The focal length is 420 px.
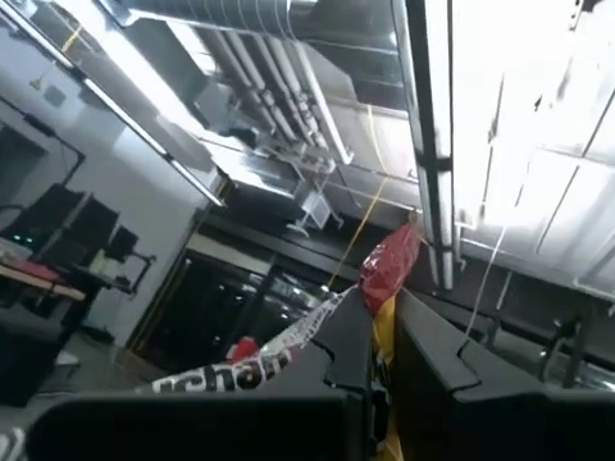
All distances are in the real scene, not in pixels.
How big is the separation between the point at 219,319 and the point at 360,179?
7.742ft

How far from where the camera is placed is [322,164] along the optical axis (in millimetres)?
4122

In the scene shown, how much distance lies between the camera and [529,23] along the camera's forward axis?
1982 mm

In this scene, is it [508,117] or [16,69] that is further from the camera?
[16,69]

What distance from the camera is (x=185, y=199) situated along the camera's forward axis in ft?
17.044

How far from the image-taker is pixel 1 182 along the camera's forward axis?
357.3 centimetres

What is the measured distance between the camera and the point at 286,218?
538.3cm

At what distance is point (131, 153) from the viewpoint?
4549 millimetres

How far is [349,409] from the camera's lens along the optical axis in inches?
1.37

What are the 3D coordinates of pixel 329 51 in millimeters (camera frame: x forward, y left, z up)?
(2097, -117, 903)

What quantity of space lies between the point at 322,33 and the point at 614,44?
4.631 ft

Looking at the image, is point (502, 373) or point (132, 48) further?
point (132, 48)

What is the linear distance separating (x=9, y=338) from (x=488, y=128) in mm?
3638

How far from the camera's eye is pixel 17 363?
3.100m

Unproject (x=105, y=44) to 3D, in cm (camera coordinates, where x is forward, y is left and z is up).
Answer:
(332.6, 154.6, 143.7)

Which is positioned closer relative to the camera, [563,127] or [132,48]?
[563,127]

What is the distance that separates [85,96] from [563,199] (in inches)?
171.06

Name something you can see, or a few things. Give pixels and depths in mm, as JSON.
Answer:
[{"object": "red snack bag", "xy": [387, 277], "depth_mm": 92}]
